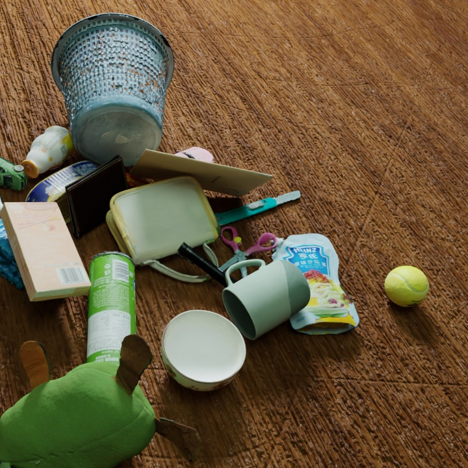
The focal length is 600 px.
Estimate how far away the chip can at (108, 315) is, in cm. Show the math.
Opposite edges: (113, 252), (110, 364)
Physical size across the line of sight ≈ 15.2 cm
Apparent size = √((113 - 110)² + (364 - 252)²) = 112 px
Depth = focal length · physical size / apparent size = 600 · 15.2 / 112 = 81.4 cm
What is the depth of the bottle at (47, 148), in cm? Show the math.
Opposite edges: (24, 172), (70, 132)
Physical size across the line of sight ≈ 10.5 cm
Apparent size = √((70 - 24)² + (172 - 132)²) = 61 px
Depth = focal length · physical size / apparent size = 600 · 10.5 / 61 = 103.3 cm
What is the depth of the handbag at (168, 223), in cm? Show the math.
Opposite edges: (107, 225), (218, 225)
Physical size across the line of sight ≈ 17.8 cm
Apparent size = 218 - 107 = 111 px
Depth = focal length · physical size / apparent size = 600 · 17.8 / 111 = 96.2 cm
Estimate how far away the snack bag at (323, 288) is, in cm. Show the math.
Opposite edges: (300, 234), (328, 333)
Physical size across the line of sight ≈ 16.5 cm
Apparent size = √((328 - 300)² + (333 - 234)²) = 103 px
Depth = focal length · physical size / apparent size = 600 · 16.5 / 103 = 96.1 cm
